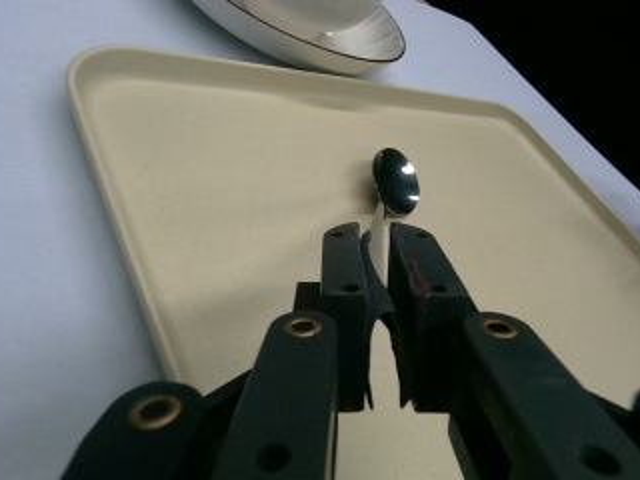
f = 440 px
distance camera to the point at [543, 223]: 0.309 m
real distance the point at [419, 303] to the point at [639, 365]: 0.253 m
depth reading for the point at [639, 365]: 0.251 m
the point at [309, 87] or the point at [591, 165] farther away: the point at [591, 165]
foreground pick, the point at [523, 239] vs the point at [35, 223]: the point at [35, 223]
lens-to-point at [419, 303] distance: 0.077 m
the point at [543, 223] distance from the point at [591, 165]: 0.225 m
